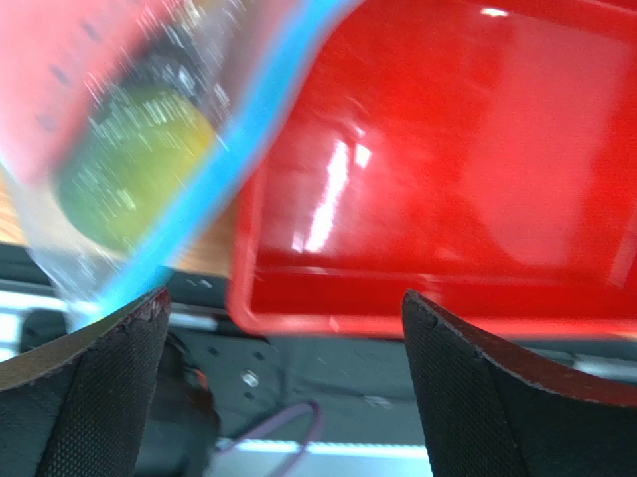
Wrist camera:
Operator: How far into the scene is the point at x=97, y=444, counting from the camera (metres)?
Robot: About 0.090 m.
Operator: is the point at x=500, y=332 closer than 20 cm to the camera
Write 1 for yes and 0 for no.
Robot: 0
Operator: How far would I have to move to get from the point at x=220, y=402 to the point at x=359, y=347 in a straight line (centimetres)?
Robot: It's about 13.8 cm.
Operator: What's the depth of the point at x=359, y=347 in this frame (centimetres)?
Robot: 41.4 cm.
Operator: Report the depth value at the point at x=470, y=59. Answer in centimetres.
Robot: The depth is 36.2 cm.
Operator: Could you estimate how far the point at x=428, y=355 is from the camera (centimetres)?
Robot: Around 12.4 cm.
